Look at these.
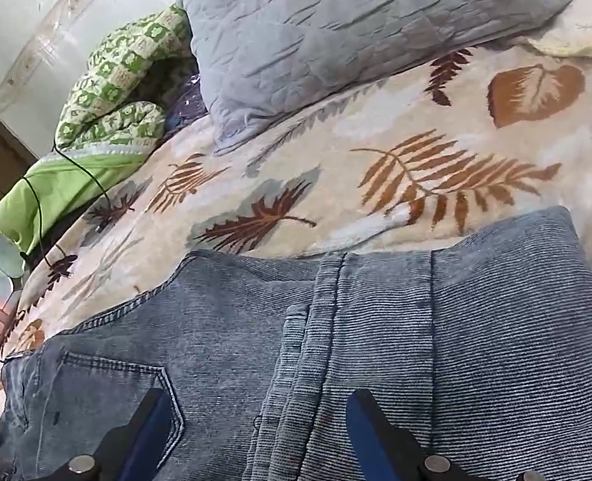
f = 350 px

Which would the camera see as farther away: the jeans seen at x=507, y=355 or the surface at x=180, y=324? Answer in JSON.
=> {"estimate": "surface at x=180, y=324"}
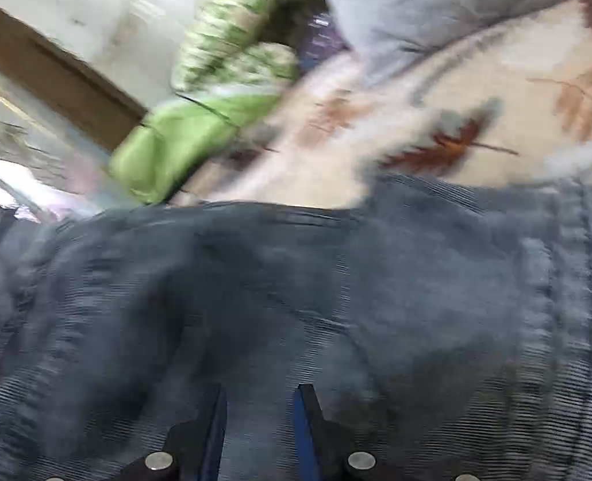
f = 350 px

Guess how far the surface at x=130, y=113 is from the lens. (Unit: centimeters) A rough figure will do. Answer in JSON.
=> {"estimate_cm": 113}
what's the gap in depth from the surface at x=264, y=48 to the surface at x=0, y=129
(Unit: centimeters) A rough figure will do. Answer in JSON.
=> {"estimate_cm": 19}
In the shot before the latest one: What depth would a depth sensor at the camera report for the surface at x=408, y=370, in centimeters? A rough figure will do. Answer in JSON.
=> {"estimate_cm": 13}
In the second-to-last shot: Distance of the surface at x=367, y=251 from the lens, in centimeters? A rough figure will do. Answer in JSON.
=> {"estimate_cm": 22}
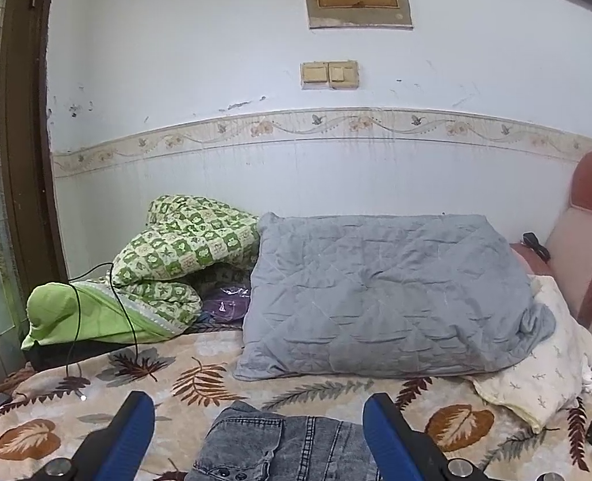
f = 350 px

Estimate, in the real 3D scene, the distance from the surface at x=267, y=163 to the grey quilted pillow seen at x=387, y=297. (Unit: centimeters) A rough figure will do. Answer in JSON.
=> {"estimate_cm": 60}
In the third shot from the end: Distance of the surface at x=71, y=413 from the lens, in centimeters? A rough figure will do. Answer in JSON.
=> {"estimate_cm": 19}
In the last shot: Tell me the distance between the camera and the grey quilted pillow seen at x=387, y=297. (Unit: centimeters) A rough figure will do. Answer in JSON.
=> {"estimate_cm": 67}
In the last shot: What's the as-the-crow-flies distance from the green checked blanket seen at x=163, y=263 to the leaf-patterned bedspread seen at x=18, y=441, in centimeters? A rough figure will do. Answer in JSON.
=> {"estimate_cm": 50}
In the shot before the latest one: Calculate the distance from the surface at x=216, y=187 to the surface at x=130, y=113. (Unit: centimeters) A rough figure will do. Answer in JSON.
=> {"estimate_cm": 78}
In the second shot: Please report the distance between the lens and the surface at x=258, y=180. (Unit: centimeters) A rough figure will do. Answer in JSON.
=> {"estimate_cm": 51}
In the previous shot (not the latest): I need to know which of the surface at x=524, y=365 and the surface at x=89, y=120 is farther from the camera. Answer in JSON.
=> {"estimate": "surface at x=89, y=120"}
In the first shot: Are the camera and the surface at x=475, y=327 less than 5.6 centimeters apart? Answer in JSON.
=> {"estimate": false}
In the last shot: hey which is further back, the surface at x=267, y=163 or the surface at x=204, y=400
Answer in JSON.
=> {"estimate": "surface at x=267, y=163"}
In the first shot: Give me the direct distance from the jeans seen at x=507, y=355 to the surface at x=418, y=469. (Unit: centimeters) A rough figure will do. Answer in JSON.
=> {"estimate_cm": 7}
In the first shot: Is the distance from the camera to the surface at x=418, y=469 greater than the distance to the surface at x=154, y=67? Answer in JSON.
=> {"estimate": false}
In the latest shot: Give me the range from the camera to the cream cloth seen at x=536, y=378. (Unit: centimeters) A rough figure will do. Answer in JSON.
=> {"estimate_cm": 50}
